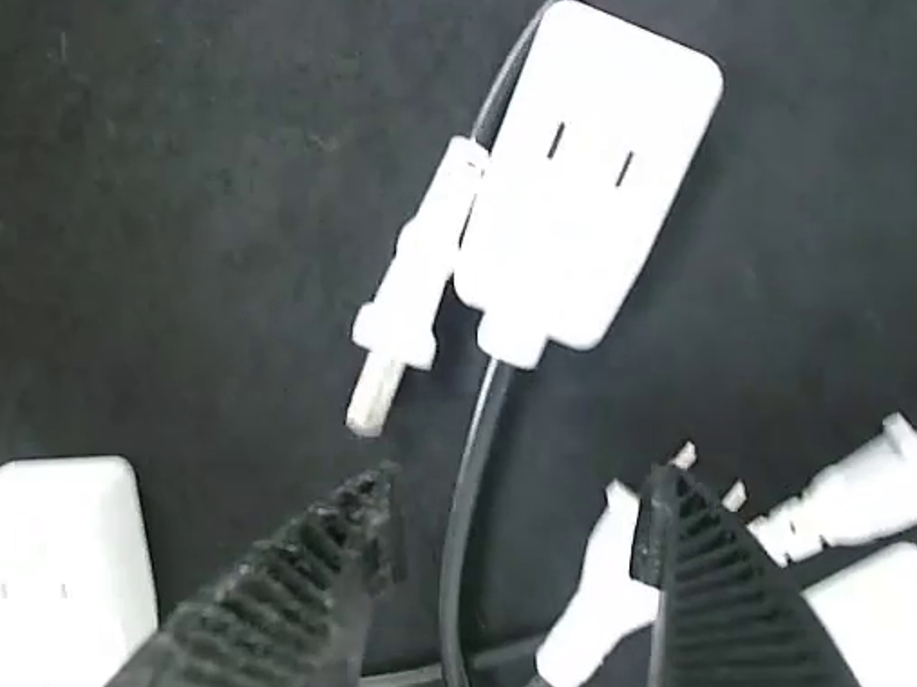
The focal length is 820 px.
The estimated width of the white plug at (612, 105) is 30mm.
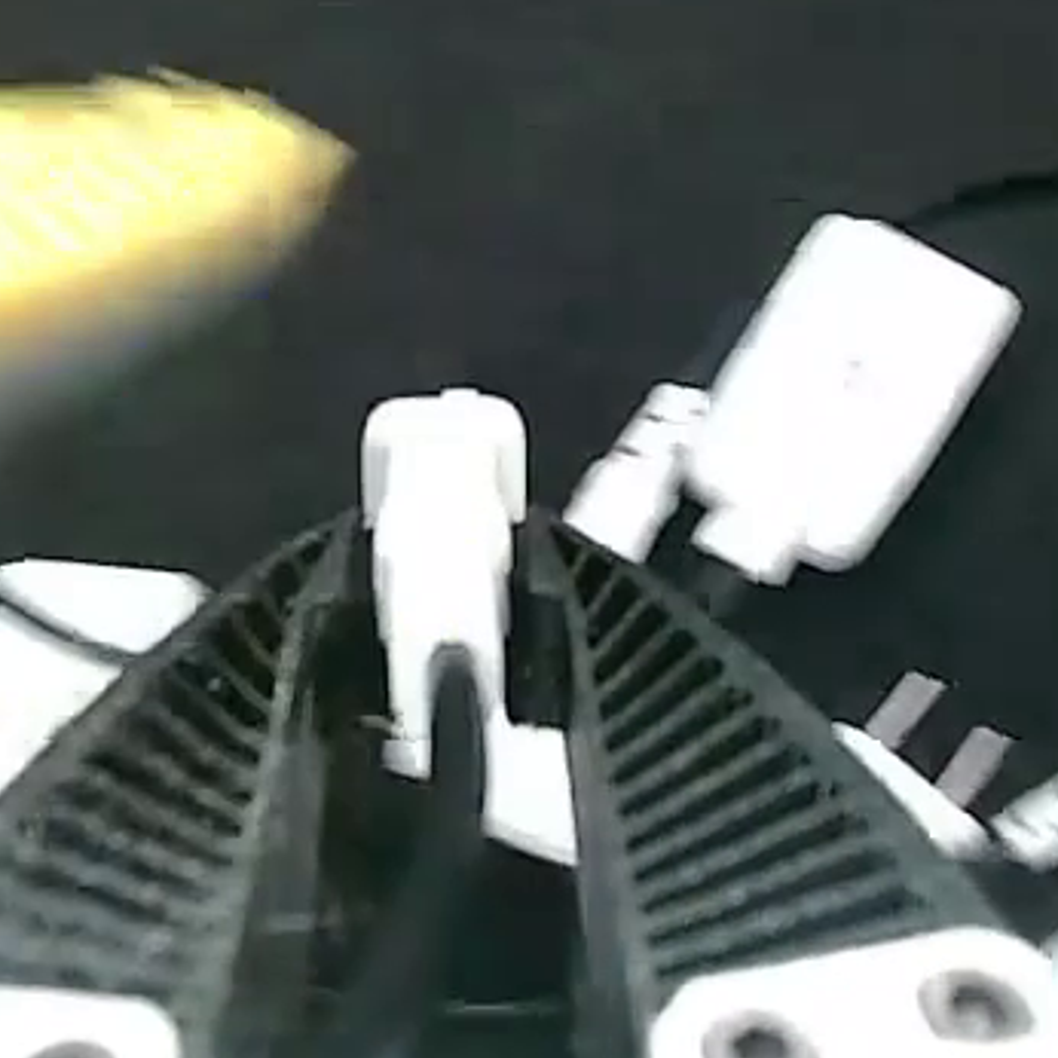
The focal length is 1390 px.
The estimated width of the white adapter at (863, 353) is 34mm.
